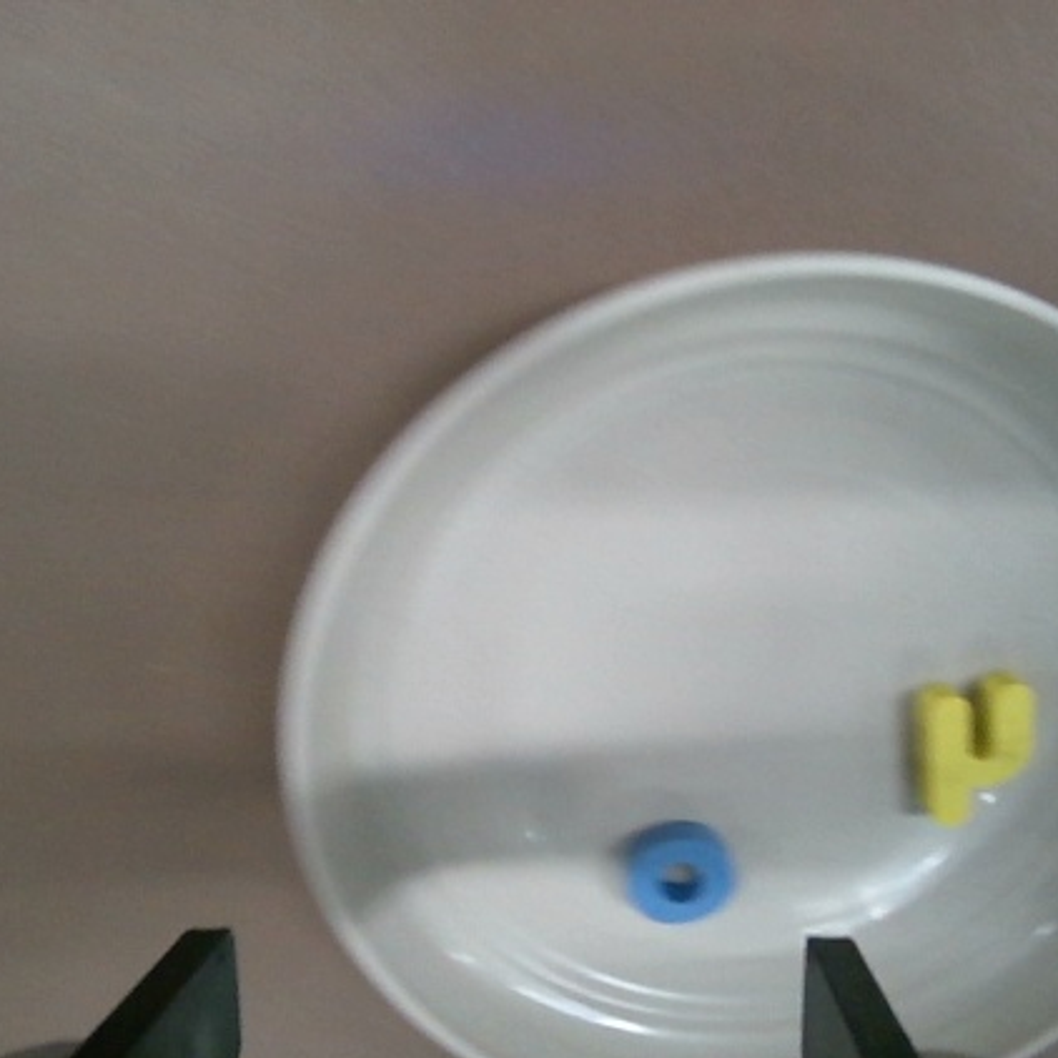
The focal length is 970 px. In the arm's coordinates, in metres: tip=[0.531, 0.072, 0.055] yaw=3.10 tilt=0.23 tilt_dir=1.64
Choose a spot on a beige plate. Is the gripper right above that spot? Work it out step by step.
Beige plate: pixel (537, 502)
Spot straight below the gripper: (535, 784)
Offset right in the image: about 0.002 m
Offset up in the image: about 0.065 m
Image right, in the arm's axes = (cos(yaw), sin(yaw)) = (cos(3.10), sin(3.10)) = (-0.999, 0.042)
Image up, in the arm's axes = (-sin(yaw), cos(yaw)) = (-0.042, -0.999)
Move = offset right * image right + offset up * image up = 0.002 * (-0.999, 0.042) + 0.065 * (-0.042, -0.999) = (-0.005, -0.065) m
Target = tip + move = (0.531, 0.072) + (-0.005, -0.065) = (0.526, 0.007) m
Distance to move = sqrt((-0.005)^2 + (-0.065)^2) = 0.065 m
Lined up (within 0.02 m)? 0.065 >= 0.02, so no
